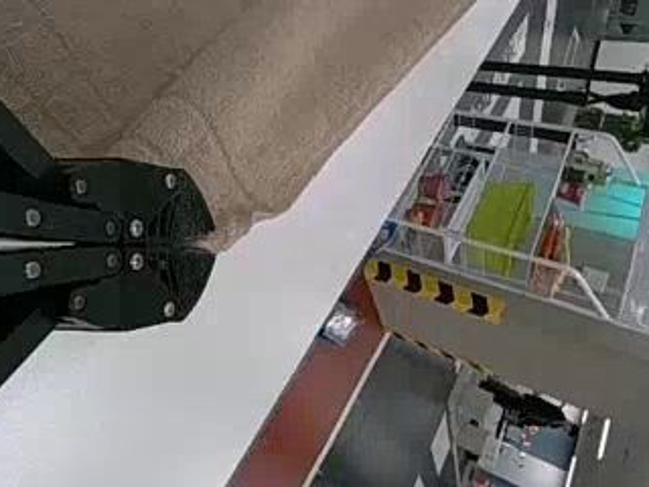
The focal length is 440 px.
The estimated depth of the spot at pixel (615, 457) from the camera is 744.7 centimeters.
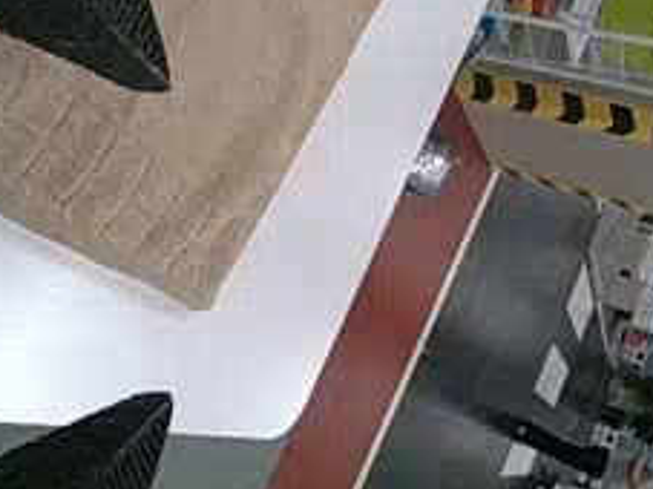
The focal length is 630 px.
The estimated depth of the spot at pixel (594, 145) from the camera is 241.5 centimeters.
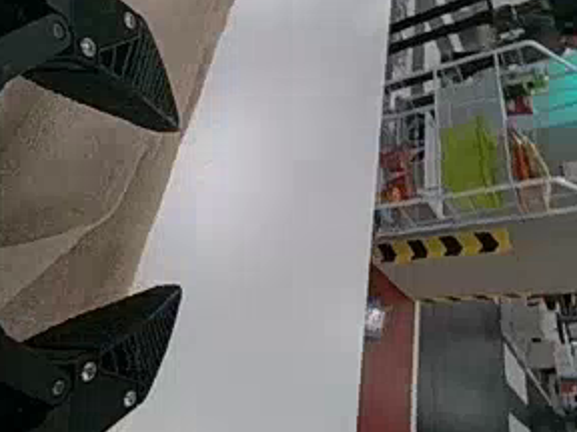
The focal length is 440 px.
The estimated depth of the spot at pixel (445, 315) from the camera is 380.8 centimeters.
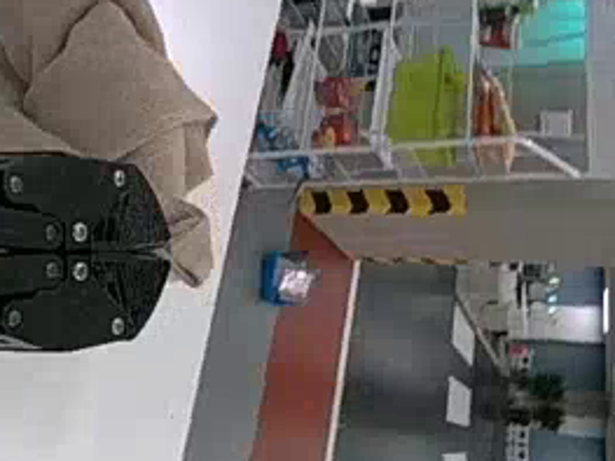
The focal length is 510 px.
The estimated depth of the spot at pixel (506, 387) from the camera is 1165.4 centimeters.
